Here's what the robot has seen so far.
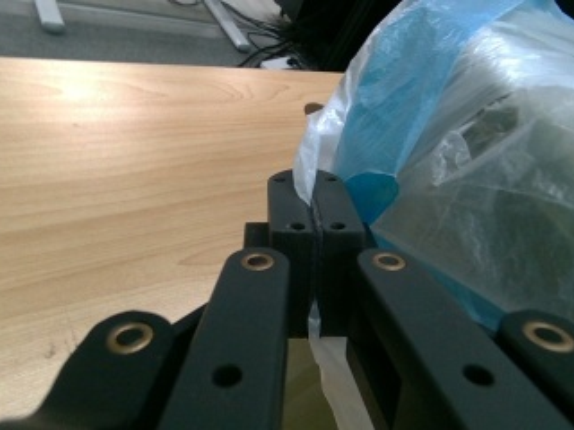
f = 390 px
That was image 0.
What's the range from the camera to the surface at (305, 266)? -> approximately 86 mm
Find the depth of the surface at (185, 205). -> approximately 279 mm
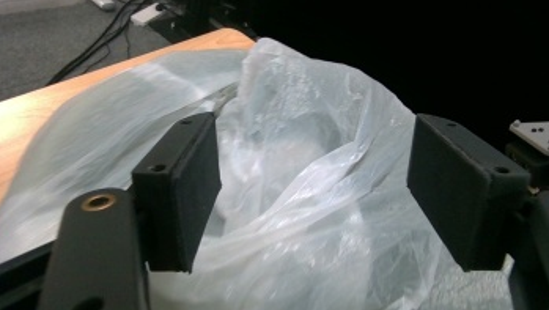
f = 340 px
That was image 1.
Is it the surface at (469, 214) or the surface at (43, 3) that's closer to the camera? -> the surface at (469, 214)
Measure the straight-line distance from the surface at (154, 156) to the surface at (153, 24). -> approximately 1727 mm
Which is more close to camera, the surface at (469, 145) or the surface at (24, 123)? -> the surface at (469, 145)
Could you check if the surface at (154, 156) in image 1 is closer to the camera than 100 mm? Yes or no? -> yes
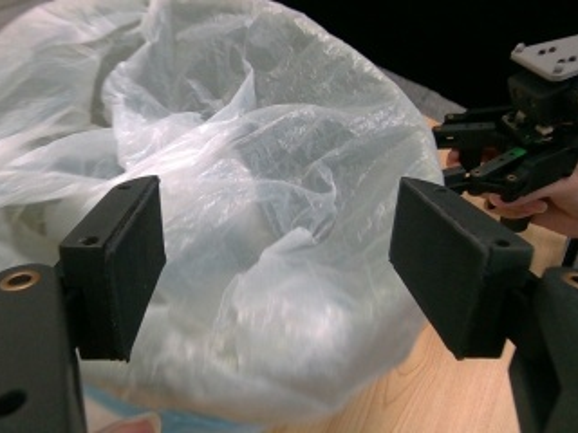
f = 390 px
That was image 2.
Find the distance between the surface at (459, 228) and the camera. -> approximately 86 mm
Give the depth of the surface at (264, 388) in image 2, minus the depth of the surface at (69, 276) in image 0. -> -86 mm
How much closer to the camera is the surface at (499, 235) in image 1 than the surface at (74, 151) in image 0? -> 191 mm
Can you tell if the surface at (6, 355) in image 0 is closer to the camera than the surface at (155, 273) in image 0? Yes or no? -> yes
